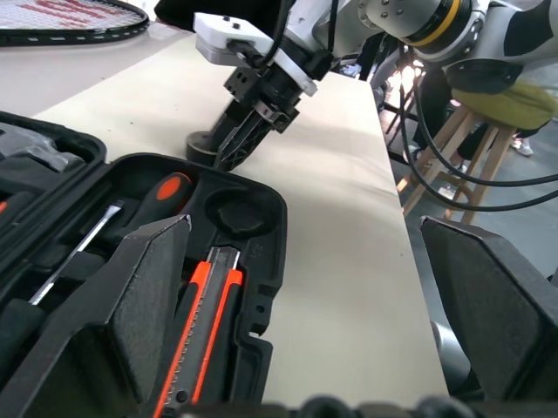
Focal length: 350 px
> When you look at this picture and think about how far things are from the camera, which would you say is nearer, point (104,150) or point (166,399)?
point (166,399)
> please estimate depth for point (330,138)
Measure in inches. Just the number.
16.7
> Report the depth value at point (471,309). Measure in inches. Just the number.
3.1
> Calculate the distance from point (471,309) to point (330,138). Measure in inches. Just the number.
14.4
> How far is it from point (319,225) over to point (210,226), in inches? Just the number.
3.9
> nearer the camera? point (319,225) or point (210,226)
point (210,226)
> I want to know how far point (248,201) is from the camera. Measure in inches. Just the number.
10.0
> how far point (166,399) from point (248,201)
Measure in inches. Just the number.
5.6
